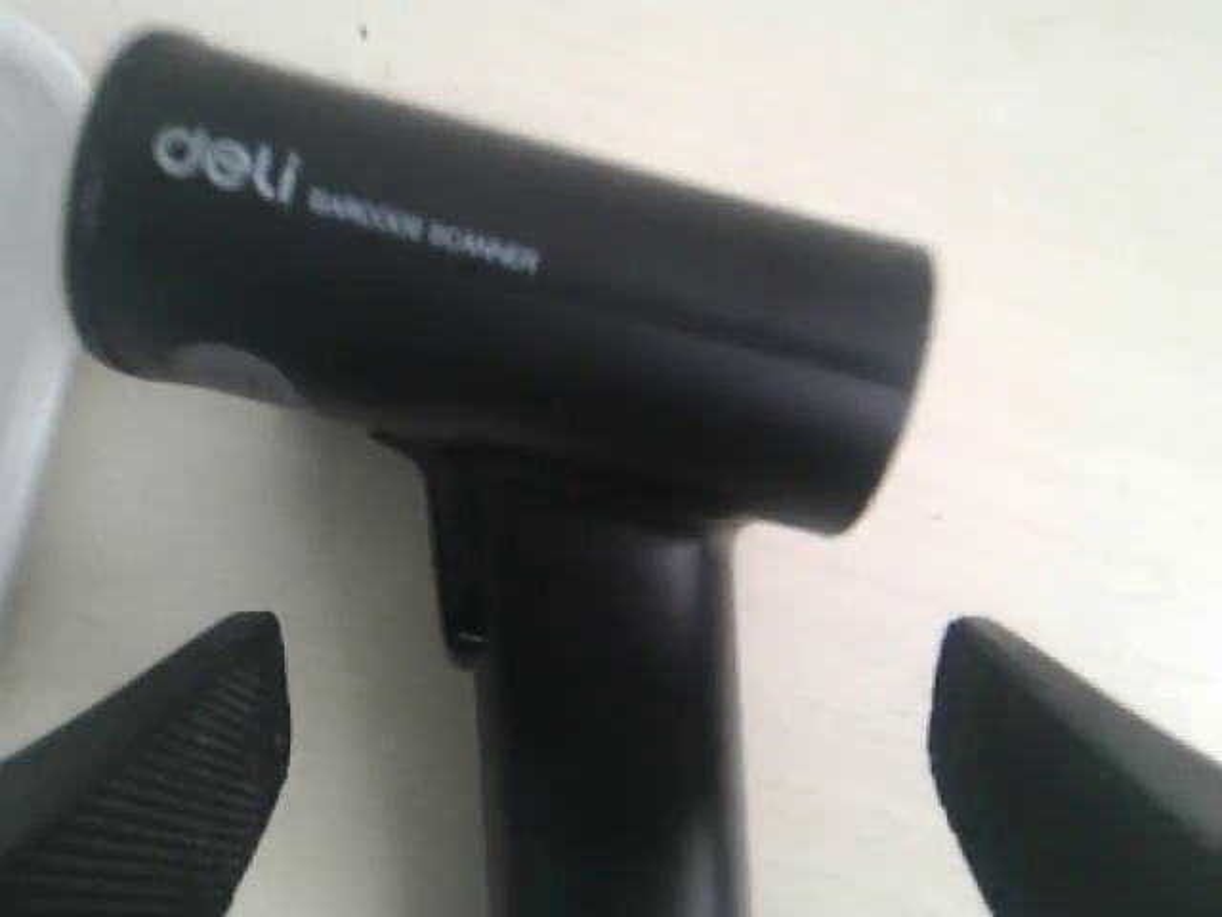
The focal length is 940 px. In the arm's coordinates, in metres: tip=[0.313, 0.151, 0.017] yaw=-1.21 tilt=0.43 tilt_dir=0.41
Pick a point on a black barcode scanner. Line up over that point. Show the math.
Black barcode scanner: pixel (537, 325)
Spot straight below the gripper: (620, 677)
Gap right in the picture ~ -0.010 m
Gap up in the picture ~ 0.043 m
Picture right, in the arm's axes = (cos(yaw), sin(yaw)) = (cos(-1.21), sin(-1.21)) = (0.353, -0.936)
Picture up, in the arm's axes = (-sin(yaw), cos(yaw)) = (0.936, 0.353)
Move = gap right * picture right + gap up * picture up = -0.010 * (0.353, -0.936) + 0.043 * (0.936, 0.353) = (0.037, 0.025) m
New position = tip + move = (0.313, 0.151) + (0.037, 0.025) = (0.350, 0.176) m
Length of the move = sqrt(0.037**2 + 0.025**2) = 0.045 m
Lined up before the move (within 0.02 m)? 0.045 >= 0.02, so no
